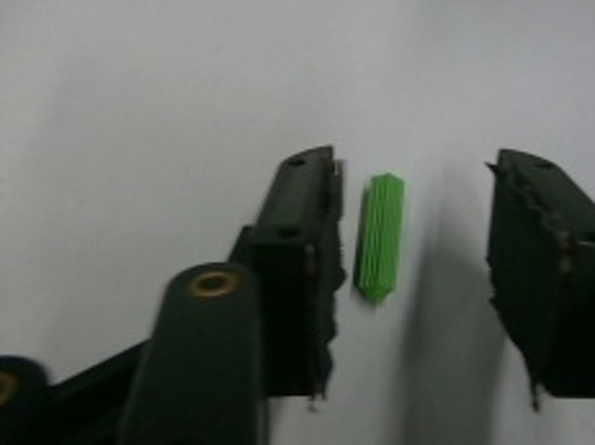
real length of the small ribbed green plug (millimetres) ... 27
